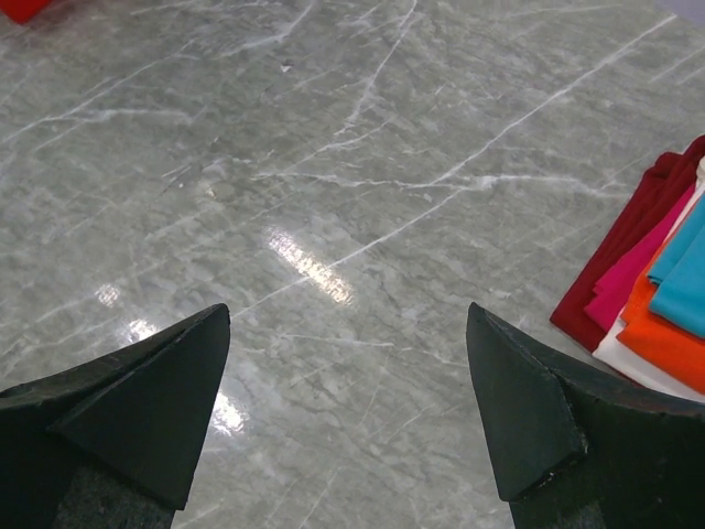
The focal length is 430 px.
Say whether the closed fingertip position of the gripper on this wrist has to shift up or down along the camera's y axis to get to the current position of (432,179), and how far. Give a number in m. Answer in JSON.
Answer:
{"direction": "up", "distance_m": 0.094}

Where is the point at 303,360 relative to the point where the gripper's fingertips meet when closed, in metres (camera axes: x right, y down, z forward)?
(-0.042, 0.062, 0.203)

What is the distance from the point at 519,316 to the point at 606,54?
282 mm

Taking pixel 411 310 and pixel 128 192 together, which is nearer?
pixel 411 310

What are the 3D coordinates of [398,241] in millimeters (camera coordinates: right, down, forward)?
(32, -18, 378)

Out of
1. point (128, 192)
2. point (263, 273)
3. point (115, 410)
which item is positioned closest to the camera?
point (115, 410)

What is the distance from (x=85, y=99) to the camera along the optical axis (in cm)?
44.4

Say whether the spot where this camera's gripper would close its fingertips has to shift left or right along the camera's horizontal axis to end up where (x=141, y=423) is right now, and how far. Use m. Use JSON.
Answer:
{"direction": "left", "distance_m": 0.042}

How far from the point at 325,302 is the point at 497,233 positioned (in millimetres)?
160

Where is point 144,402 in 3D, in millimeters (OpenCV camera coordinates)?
(-47, 30, 93)

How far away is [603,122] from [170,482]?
0.443 metres

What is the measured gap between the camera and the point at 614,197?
0.379 m

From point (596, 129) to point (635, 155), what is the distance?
4.1 cm

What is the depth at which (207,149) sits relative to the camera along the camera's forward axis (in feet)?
1.367

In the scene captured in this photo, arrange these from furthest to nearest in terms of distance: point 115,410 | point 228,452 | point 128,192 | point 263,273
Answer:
point 128,192 → point 263,273 → point 228,452 → point 115,410

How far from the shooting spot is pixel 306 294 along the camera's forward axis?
0.369 metres

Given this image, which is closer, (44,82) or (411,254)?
(411,254)

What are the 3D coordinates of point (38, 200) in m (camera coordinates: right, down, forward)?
(-0.311, -0.060, 0.412)

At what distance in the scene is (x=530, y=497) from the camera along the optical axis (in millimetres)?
93

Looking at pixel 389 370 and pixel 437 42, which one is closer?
pixel 389 370

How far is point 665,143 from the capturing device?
1.283 ft

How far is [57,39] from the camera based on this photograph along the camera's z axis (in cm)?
47.0

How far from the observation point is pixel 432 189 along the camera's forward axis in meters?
0.391

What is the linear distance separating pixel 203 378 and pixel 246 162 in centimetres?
31.8

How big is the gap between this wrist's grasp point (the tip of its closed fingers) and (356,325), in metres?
0.212

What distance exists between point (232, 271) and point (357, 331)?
0.121 meters

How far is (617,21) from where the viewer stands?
0.433 m
